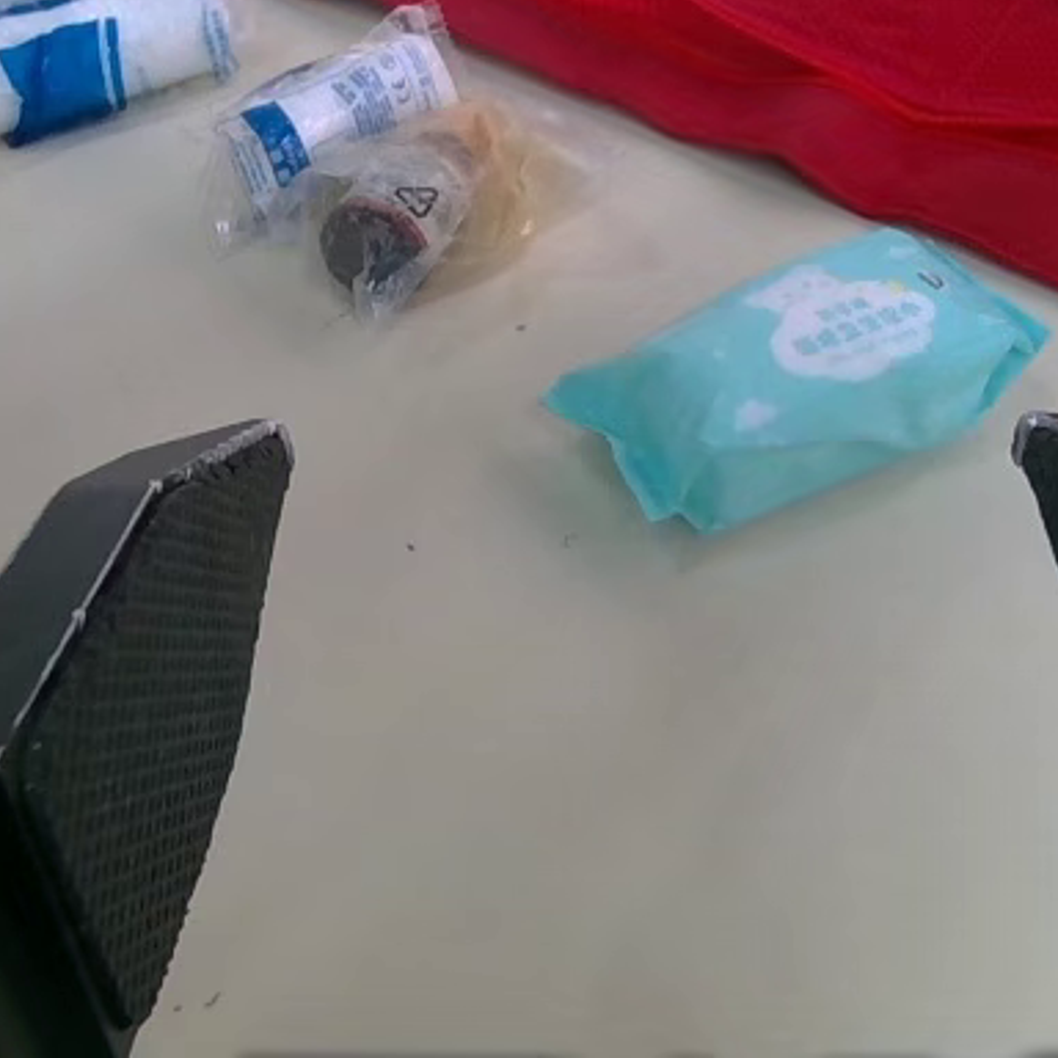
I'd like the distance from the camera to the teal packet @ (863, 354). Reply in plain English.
Seen from the camera, the teal packet @ (863, 354) lies at a depth of 220 mm.
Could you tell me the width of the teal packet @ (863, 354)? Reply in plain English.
Measured across, the teal packet @ (863, 354) comes to 48 mm.
